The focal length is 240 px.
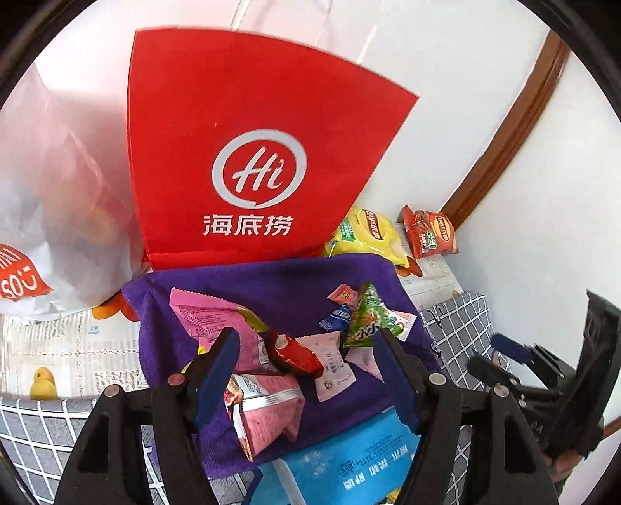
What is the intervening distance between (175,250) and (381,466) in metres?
0.303

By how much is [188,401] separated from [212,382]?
0.014m

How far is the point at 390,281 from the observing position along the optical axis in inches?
13.74

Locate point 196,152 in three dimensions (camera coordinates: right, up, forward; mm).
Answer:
(-85, 90, 154)

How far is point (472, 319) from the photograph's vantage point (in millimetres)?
429

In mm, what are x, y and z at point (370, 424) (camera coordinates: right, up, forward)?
(62, -150, 190)

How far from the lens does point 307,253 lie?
30.9 centimetres

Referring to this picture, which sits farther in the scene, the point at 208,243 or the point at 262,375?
the point at 208,243

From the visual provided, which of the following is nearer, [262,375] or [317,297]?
[262,375]

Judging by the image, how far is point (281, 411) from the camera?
0.544 feet

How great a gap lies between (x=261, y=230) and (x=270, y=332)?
0.353 ft

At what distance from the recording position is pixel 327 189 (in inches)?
9.18

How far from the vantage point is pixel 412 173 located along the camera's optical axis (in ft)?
1.412

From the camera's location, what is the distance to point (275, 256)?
11.53 inches

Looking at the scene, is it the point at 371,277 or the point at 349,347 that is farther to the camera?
the point at 371,277

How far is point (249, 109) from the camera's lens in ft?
0.459

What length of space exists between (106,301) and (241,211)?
0.667 feet
